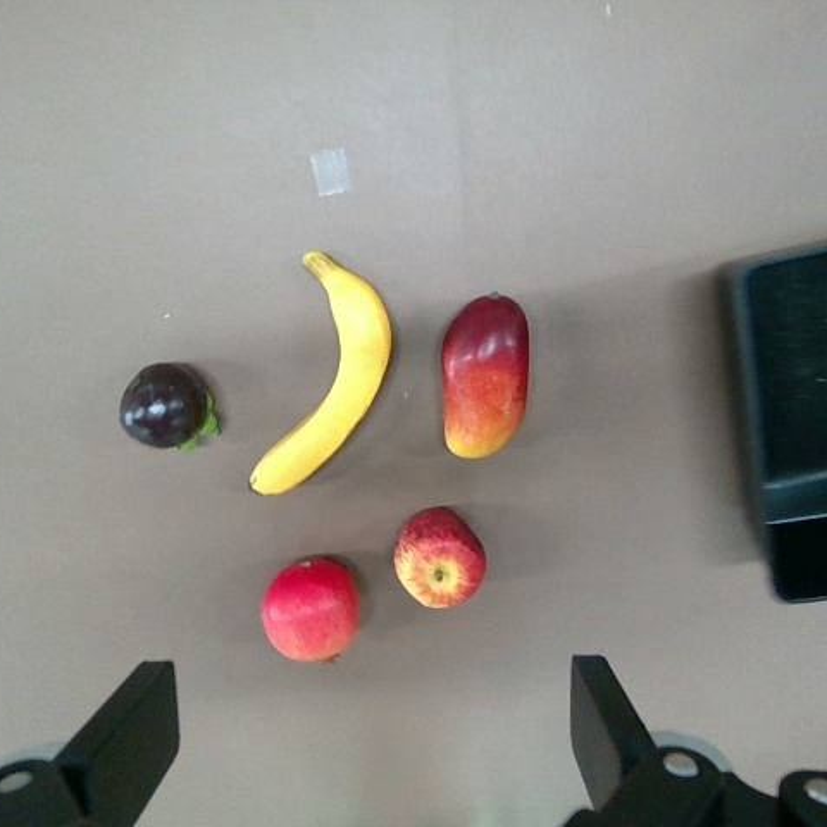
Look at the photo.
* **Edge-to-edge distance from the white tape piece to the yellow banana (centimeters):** 4
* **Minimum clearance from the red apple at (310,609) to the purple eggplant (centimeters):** 12
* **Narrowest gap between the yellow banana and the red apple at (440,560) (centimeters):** 8
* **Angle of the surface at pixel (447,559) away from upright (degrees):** 78
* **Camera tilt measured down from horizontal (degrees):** 73
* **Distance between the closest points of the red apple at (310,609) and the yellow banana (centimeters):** 6
